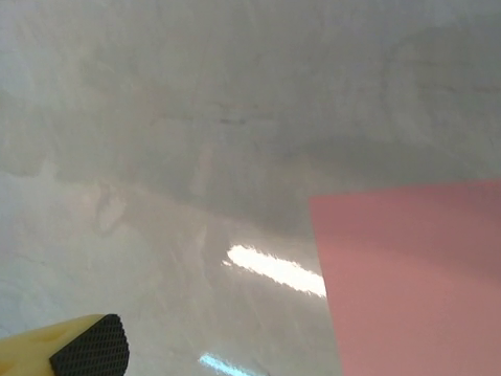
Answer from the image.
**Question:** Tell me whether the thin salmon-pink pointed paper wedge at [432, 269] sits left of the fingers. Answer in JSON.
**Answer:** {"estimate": false}

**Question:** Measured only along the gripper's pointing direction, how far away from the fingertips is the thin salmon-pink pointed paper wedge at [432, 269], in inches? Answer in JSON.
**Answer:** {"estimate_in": 0.6}

